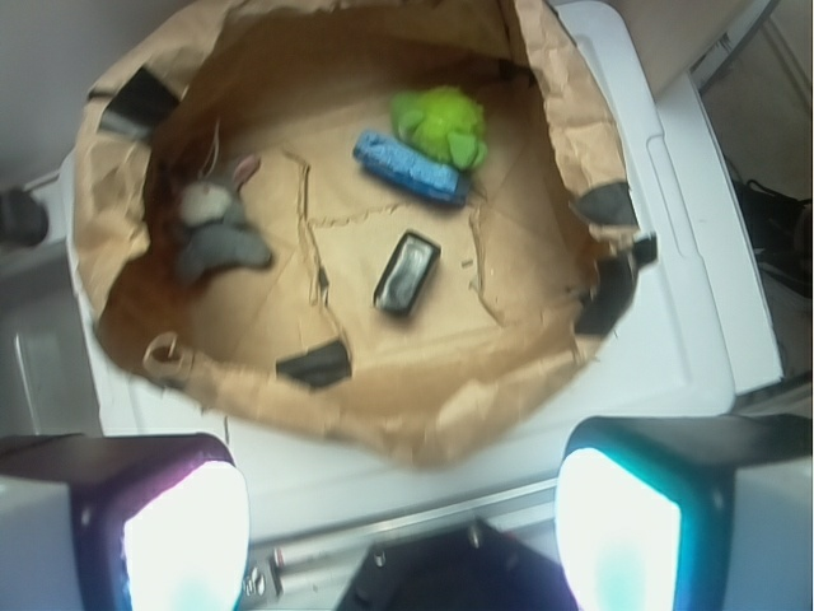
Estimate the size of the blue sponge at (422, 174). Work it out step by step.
Physical span ≈ 7.5 cm
Edges: (356, 142), (466, 196)
Span in pixels = √((466 - 356)² + (196 - 142)²) = 123 px
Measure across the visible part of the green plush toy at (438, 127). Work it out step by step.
Physical span ≈ 4.1 cm
Edges: (436, 88), (440, 162)
Span in pixels = √((440 - 436)² + (162 - 88)²) = 74 px
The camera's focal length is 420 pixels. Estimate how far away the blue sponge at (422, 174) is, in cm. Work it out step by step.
Depth = focal length × physical span / span in pixels = 420 × 7.5 / 123 = 25.6 cm
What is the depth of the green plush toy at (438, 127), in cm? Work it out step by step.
Depth = focal length × physical span / span in pixels = 420 × 4.1 / 74 = 23.3 cm
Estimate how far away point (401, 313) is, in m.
0.235
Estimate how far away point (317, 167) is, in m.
0.280
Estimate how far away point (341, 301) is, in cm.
27.4
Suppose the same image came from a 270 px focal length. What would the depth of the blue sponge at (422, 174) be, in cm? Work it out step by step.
Depth = focal length × physical span / span in pixels = 270 × 7.5 / 123 = 16.5 cm
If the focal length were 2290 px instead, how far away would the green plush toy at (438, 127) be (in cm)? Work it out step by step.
Depth = focal length × physical span / span in pixels = 2290 × 4.1 / 74 = 126.9 cm
